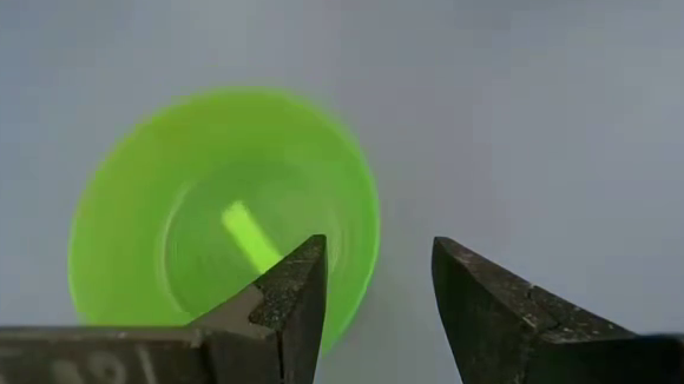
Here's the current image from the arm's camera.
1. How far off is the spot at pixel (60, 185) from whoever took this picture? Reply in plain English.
The depth is 0.237 m.
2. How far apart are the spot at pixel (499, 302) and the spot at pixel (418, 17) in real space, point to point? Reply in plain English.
The distance is about 0.255 m.
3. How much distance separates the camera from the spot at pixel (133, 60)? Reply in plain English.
0.274 m from the camera.
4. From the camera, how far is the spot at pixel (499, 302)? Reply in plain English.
Estimated at 0.068 m.
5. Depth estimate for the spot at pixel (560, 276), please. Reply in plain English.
Maybe 0.200 m.
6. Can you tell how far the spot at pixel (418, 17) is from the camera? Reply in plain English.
The spot at pixel (418, 17) sits about 0.274 m away.
